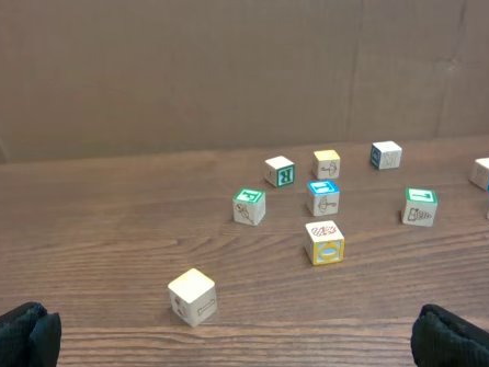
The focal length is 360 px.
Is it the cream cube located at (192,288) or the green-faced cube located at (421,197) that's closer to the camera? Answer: The cream cube sits closer.
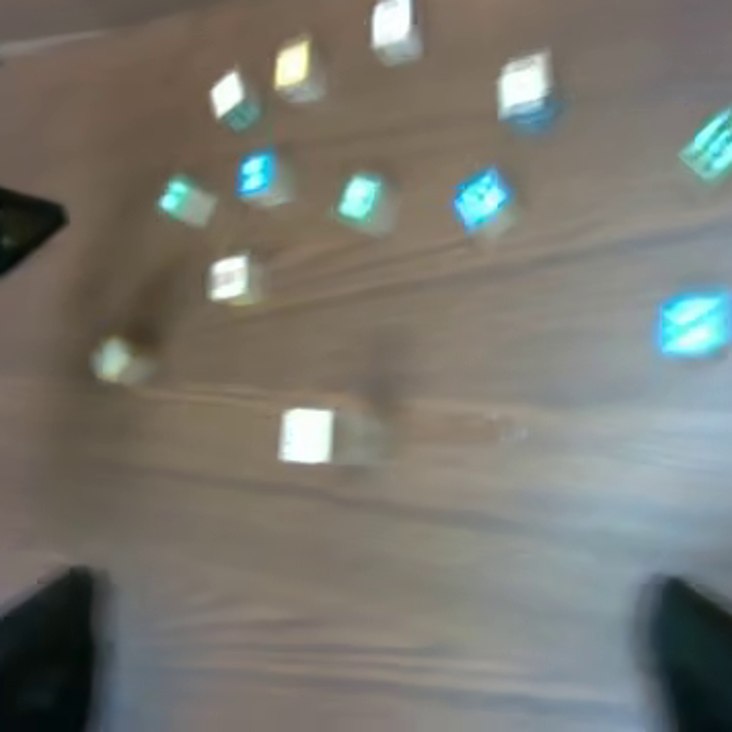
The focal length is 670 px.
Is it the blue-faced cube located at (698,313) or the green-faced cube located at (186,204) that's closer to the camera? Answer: The blue-faced cube sits closer.
